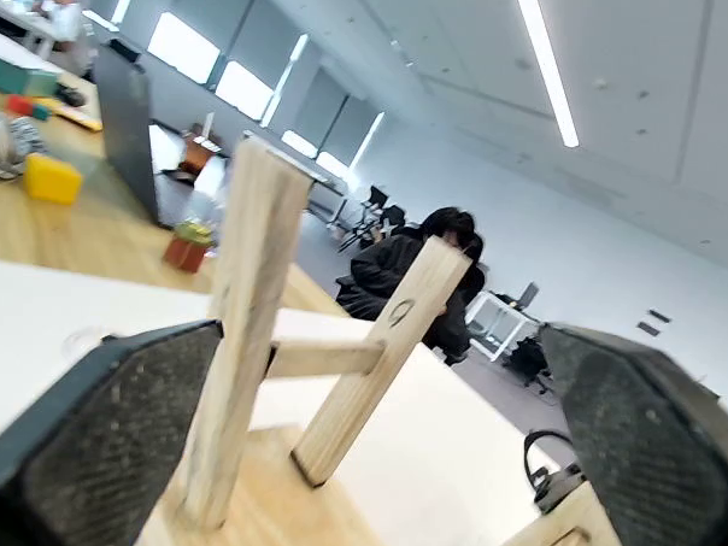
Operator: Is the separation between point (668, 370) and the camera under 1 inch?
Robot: no
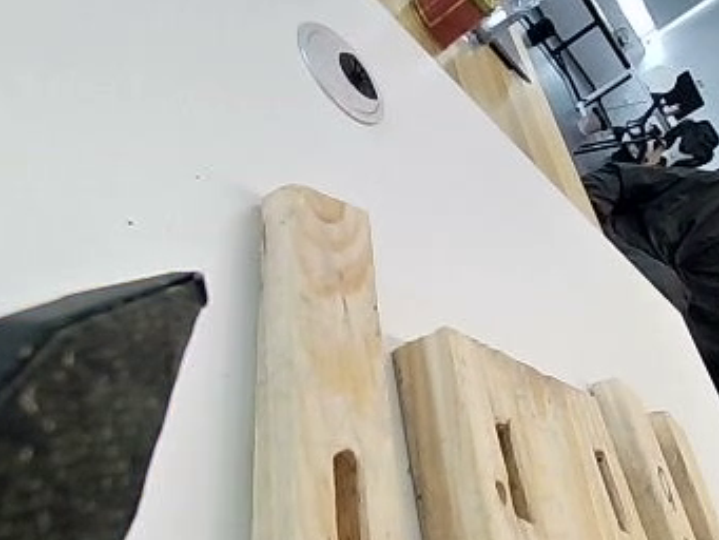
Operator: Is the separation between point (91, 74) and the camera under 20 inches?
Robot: yes
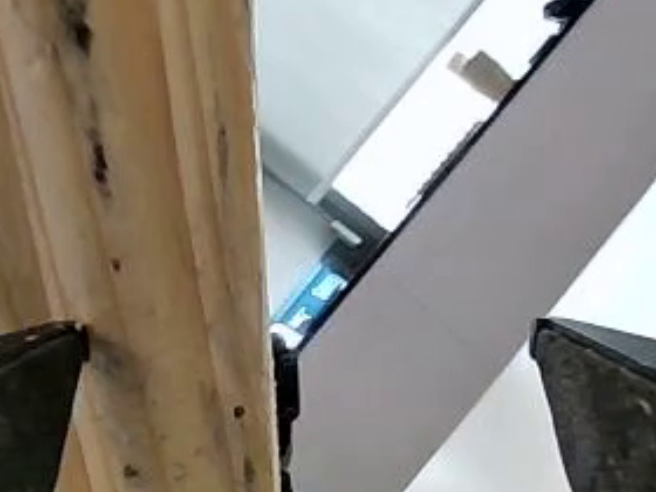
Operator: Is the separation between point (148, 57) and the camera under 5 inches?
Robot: yes
